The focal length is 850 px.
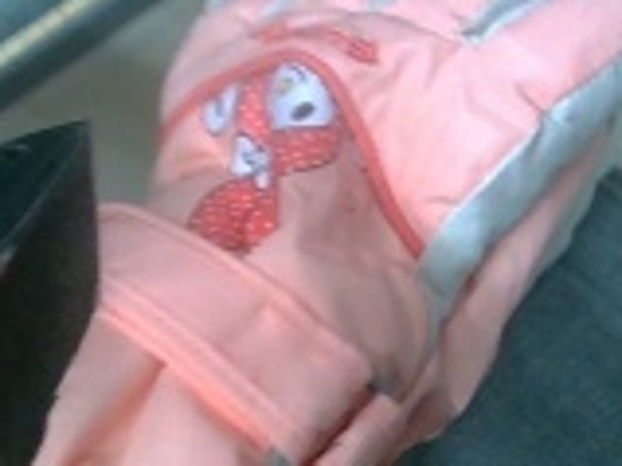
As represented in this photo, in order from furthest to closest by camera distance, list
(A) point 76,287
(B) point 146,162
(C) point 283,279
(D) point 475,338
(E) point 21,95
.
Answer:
1. (B) point 146,162
2. (E) point 21,95
3. (D) point 475,338
4. (C) point 283,279
5. (A) point 76,287

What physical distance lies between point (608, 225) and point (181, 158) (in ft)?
0.452

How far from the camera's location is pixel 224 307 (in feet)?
0.480

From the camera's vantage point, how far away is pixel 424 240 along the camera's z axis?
16.6 cm

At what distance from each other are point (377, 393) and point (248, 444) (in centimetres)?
2.5

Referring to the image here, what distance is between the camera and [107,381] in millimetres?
141

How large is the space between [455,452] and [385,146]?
109 mm

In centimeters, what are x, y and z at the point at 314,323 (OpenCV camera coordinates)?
(0.1, 1.5, 14.6)

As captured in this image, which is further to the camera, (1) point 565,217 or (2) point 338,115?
(1) point 565,217

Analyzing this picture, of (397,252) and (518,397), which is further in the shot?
(518,397)

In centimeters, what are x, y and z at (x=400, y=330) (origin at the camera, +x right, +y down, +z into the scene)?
(1.6, 1.7, 15.6)

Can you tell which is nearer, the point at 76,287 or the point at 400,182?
the point at 76,287

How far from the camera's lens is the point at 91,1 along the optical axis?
241 millimetres

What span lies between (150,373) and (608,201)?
17.1cm

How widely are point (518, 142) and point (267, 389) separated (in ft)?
0.228

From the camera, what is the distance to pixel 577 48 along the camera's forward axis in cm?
17.4

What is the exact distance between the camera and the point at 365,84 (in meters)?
0.172

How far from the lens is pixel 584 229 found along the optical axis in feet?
0.855

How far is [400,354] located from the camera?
15.5 centimetres

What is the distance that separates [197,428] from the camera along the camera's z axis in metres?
0.135

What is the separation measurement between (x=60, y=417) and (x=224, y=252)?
0.039 meters

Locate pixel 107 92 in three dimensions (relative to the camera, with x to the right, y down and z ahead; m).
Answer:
(-0.063, -0.044, 0.260)

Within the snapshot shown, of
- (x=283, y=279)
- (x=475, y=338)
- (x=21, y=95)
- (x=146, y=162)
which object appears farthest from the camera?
(x=146, y=162)
